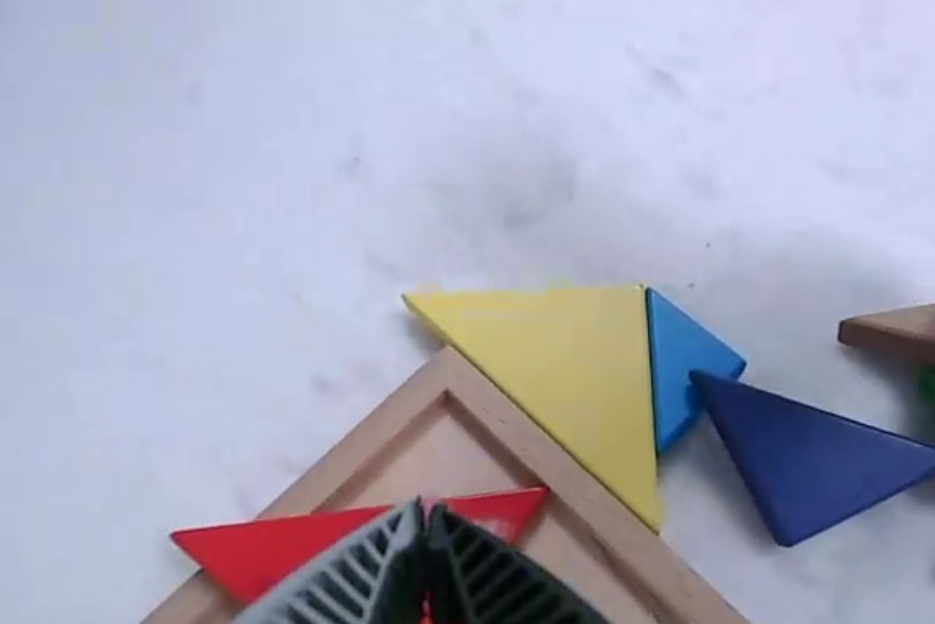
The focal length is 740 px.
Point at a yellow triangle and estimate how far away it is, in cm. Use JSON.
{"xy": [574, 370], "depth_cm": 18.9}
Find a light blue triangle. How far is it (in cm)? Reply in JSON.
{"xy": [684, 353], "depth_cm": 18.6}
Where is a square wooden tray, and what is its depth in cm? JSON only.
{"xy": [640, 583], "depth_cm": 17.6}
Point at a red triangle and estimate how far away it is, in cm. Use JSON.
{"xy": [263, 552], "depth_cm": 18.3}
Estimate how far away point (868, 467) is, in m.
0.170
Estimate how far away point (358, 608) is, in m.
0.101
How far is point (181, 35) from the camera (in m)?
0.264
